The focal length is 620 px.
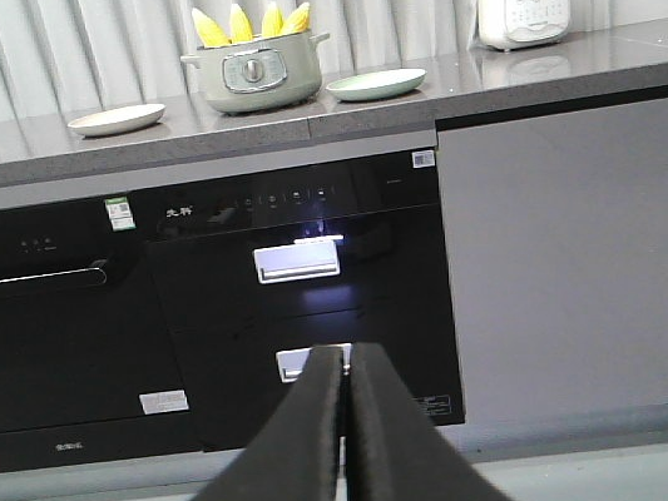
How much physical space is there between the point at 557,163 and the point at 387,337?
1.578ft

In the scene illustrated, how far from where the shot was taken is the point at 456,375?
4.361ft

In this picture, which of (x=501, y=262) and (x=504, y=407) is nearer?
(x=501, y=262)

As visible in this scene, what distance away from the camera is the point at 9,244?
4.092 ft

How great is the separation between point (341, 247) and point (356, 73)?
1.981ft

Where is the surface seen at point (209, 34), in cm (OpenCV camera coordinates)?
(-25.1, -43.9, 126.6)

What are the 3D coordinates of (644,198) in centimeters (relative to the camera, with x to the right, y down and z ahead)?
(57.4, -9.6, 114.7)

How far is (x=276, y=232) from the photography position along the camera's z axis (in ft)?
3.984

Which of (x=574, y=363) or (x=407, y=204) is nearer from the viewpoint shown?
(x=407, y=204)

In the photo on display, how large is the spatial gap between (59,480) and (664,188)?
56.97 inches

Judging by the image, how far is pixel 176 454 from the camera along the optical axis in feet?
4.739

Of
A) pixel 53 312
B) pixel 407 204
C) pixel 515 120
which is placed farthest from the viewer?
pixel 53 312

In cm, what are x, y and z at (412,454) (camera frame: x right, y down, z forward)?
(1.0, 2.6, 8.0)

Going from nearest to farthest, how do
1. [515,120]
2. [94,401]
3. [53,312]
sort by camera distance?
[515,120]
[53,312]
[94,401]

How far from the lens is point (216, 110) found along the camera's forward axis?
1354mm

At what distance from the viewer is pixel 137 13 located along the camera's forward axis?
1.654 m

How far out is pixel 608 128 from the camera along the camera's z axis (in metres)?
1.097

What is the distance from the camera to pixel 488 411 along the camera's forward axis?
1362 mm

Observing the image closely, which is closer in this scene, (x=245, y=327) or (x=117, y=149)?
(x=117, y=149)

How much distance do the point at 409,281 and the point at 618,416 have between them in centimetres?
56.3

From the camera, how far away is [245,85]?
1178 millimetres

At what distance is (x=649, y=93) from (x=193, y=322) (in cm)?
96.3

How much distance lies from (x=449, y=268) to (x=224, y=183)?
1.527 ft
